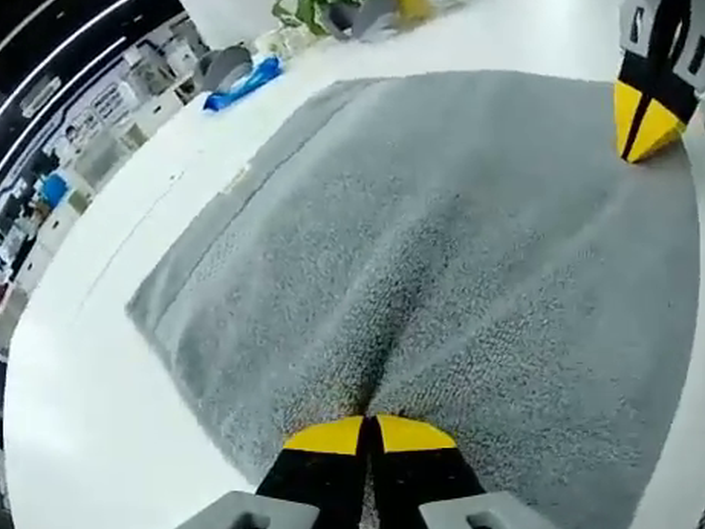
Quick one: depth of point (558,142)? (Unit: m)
0.168
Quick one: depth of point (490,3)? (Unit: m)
0.461
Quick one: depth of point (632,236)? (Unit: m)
0.115
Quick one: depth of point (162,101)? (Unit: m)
2.026
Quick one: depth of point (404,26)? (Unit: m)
0.476
